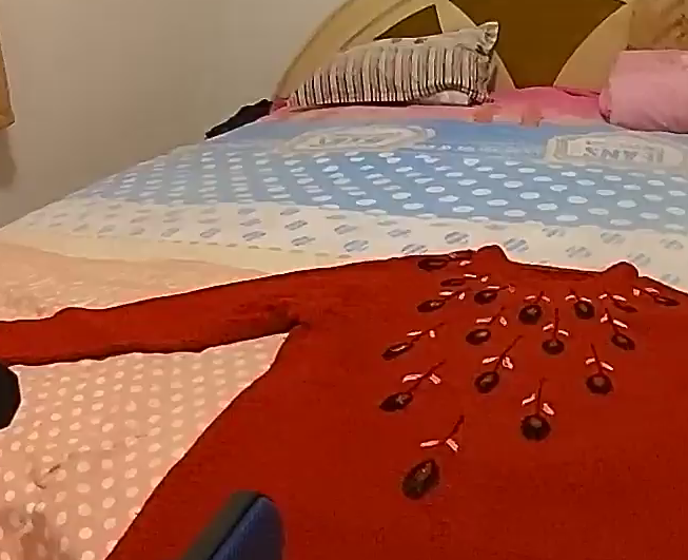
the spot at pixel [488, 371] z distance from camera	48.4 centimeters
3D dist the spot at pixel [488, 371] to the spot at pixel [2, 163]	197.3 centimeters
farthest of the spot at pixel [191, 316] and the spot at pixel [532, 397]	the spot at pixel [191, 316]
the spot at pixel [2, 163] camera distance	192.5 centimeters
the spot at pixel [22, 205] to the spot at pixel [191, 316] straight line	171.4 centimeters
